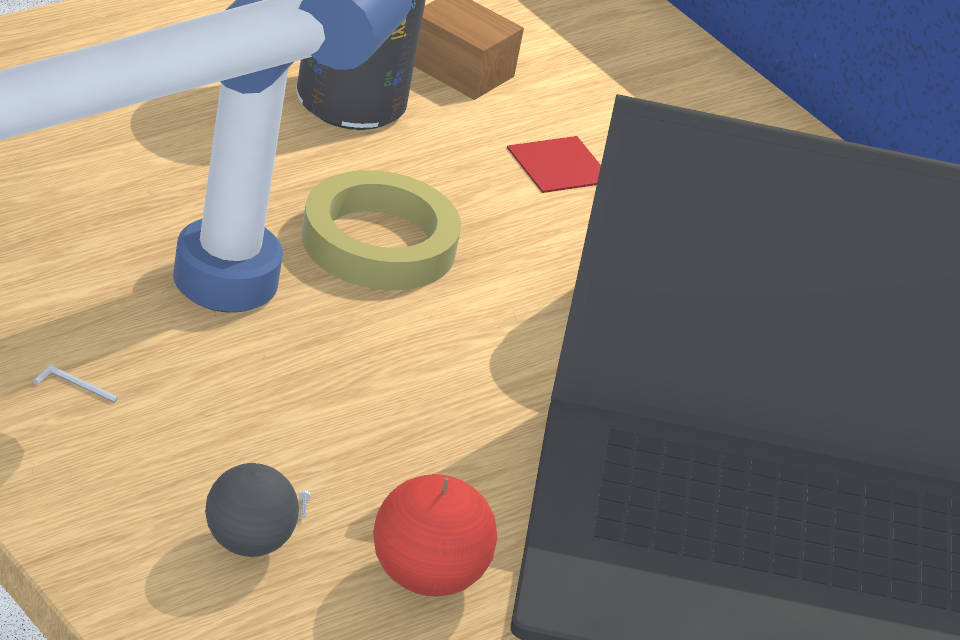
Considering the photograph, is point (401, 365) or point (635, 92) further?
point (635, 92)

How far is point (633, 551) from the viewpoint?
1989 mm

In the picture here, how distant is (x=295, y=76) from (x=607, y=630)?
627 millimetres

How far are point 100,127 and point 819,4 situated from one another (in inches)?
21.87

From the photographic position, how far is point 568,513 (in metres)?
2.008

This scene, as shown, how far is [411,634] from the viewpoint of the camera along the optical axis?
1912 mm

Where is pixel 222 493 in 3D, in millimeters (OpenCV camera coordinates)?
(-155, 104, 1916)

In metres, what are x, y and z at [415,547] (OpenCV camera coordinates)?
(-0.038, 0.136, 1.900)

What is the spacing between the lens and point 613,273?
2066 mm

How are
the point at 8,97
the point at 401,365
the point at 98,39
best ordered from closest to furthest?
the point at 8,97, the point at 401,365, the point at 98,39

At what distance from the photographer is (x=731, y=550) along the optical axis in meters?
2.003

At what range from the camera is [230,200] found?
209.7 cm

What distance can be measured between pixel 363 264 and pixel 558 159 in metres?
0.235

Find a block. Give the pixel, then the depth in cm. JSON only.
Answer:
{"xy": [467, 46], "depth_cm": 238.0}

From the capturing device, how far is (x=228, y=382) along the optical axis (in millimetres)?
2078

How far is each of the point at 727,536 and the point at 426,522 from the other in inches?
8.68

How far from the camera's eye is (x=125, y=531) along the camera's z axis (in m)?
1.945

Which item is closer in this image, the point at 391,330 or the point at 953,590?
the point at 953,590
